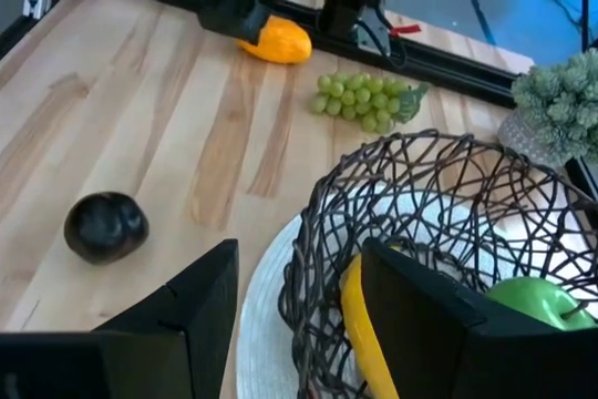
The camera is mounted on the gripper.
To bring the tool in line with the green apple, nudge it right.
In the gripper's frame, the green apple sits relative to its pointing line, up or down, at 11.0 centimetres down.
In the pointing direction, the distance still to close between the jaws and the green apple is 13.6 centimetres.
